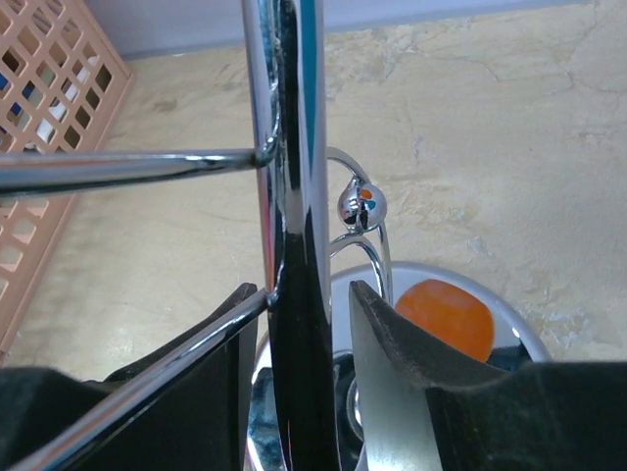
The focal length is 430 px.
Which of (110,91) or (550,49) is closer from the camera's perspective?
(550,49)

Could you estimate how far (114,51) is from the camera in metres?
0.359

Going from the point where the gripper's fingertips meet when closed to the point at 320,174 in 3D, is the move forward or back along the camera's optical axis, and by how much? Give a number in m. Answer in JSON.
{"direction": "back", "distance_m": 0.042}

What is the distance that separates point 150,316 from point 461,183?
0.207 metres

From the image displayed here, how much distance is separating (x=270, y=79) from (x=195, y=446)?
7.7 cm

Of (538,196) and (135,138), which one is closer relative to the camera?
(538,196)

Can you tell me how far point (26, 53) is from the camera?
277 mm

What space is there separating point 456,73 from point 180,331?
0.260 metres

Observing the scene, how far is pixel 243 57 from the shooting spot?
1.217ft

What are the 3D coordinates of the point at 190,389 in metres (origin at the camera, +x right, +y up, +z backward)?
(-0.018, -0.023, -0.062)

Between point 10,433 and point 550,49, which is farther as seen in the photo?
point 550,49

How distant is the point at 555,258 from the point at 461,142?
0.095 m

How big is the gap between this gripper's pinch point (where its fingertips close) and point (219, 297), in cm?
11.8

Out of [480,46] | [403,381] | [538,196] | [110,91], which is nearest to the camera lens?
[403,381]

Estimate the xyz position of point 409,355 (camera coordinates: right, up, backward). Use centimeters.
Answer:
(1.8, -2.3, -8.0)

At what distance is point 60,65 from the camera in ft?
1.020

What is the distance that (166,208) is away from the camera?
0.979ft

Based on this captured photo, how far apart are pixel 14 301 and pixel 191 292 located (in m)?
0.118

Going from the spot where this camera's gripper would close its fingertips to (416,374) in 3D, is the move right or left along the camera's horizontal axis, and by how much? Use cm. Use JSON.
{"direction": "right", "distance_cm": 2.0}

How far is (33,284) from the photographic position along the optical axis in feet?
0.924

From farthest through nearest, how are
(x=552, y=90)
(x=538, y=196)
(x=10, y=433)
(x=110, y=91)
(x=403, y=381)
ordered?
(x=110, y=91) → (x=552, y=90) → (x=538, y=196) → (x=403, y=381) → (x=10, y=433)

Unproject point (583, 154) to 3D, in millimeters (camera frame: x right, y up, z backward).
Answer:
(163, 49, -257)

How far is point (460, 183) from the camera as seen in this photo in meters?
0.263

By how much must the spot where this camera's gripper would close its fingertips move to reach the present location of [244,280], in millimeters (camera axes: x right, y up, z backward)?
(-38, -9, -107)

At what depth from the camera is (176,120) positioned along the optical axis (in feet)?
1.132

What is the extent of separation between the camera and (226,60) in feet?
1.226

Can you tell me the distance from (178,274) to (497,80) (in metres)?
0.255
